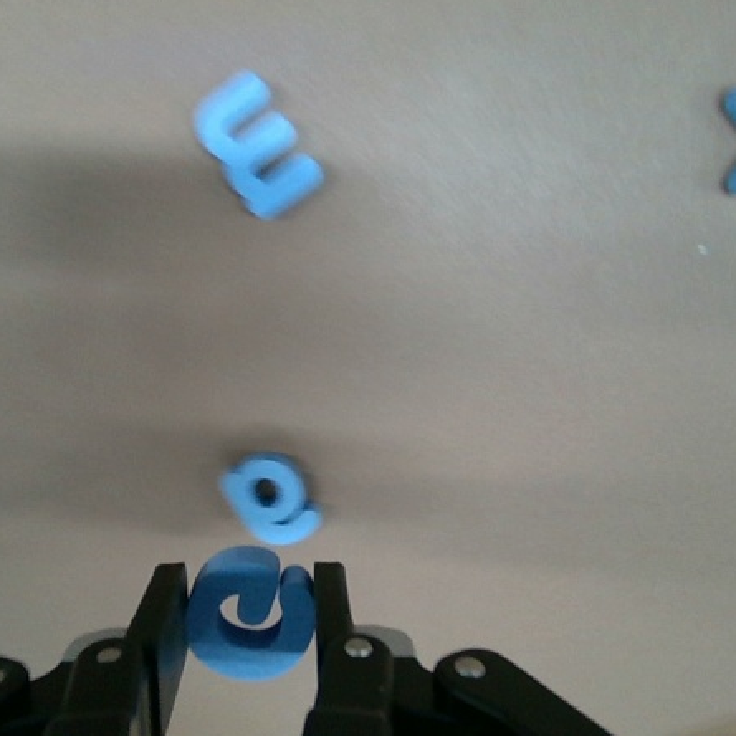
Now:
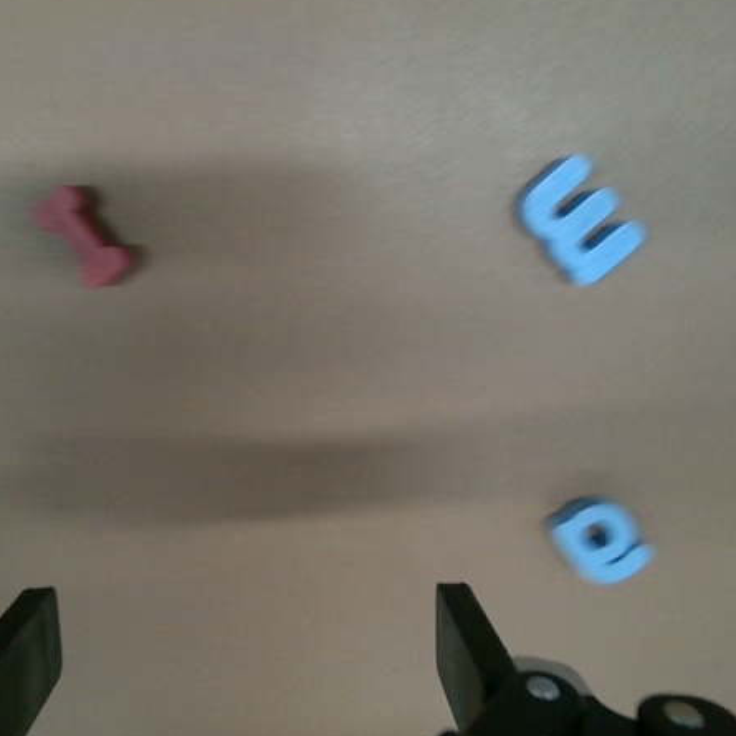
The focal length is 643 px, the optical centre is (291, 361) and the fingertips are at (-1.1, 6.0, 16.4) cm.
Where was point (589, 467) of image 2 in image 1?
[272, 422]
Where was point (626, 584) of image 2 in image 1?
[289, 549]
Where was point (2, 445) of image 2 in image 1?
out of view
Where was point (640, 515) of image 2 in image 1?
[314, 483]
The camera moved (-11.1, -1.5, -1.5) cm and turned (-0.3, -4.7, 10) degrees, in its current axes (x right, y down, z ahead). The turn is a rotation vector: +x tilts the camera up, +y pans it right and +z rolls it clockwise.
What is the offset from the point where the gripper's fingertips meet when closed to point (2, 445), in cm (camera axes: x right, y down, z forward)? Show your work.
In image 1: out of view, so can't triangulate
Depth ≈ 23.3 cm
Right of the camera = (x - centre x) · depth / focal length = (2 - 291) · 23.3 / 643 = -10.5 cm
Down from the camera = (y - centre y) · depth / focal length = (445 - 361) · 23.3 / 643 = 3.0 cm
Offset = (right, down, depth) - fingertips = (-10.5, 3.0, 23.3) - (-1.1, 6.0, 16.4) = (-9.4, -3.0, 6.9) cm
Would the fingertips close on that exact spot? no
